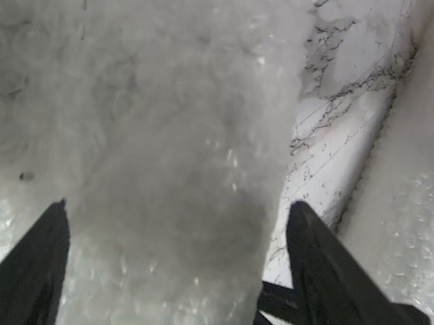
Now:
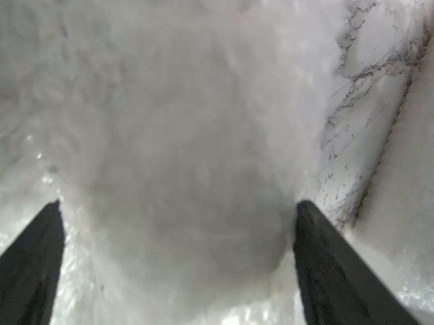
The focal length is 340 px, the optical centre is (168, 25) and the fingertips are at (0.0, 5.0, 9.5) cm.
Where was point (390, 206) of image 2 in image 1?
[368, 225]
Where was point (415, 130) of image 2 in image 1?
[396, 147]
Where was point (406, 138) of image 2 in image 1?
[387, 155]
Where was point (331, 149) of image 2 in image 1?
[306, 170]
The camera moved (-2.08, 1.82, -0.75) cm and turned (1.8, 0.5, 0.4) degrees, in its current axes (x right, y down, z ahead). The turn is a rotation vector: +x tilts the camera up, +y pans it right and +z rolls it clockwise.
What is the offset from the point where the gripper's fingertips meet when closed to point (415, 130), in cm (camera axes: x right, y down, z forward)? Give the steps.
Match in image 1: (396, 147)
Lens distortion: small
With the camera's turn undone = (396, 147) rotated by (-1.8, -0.5, -0.4) degrees = (395, 157)
Disparity in y = 157 - 130 = 27 px
Pixels from centre = 157 - 25 = 132 px
Depth = (focal length * move down - pixels from centre * move ahead) / disparity = (340 * 1.82 - 132 * (-0.75)) / 27 = (618.8 - (-99)) / 27 = 717.8 / 27 = 26.6 cm
Right of the camera: about 19.3 cm
Down from the camera: about 7.7 cm
From the fingertips = (right, down, depth) - fingertips = (19.3, 7.7, 26.6) - (0.0, 5.0, 9.5) = (19.3, 2.7, 17.1) cm
If I closed now, would that point be between the fingertips? no
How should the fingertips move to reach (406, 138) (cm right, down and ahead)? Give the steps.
Match in image 1: (387, 155)
Lens distortion: small
With the camera's turn undone = (387, 155) rotated by (-1.8, -0.5, -0.4) degrees = (386, 165)
Disparity in y = 165 - 138 = 27 px
Pixels from centre = 165 - 25 = 140 px
Depth = (focal length * move down - pixels from centre * move ahead) / disparity = (340 * 1.82 - 140 * (-0.75)) / 27 = (618.8 - (-105)) / 27 = 723.8 / 27 = 26.8 cm
Right of the camera: about 18.8 cm
Down from the camera: about 8.3 cm
From the fingertips = (right, down, depth) - fingertips = (18.8, 8.3, 26.8) - (0.0, 5.0, 9.5) = (18.8, 3.3, 17.3) cm
If I closed now, would that point be between the fingertips? no
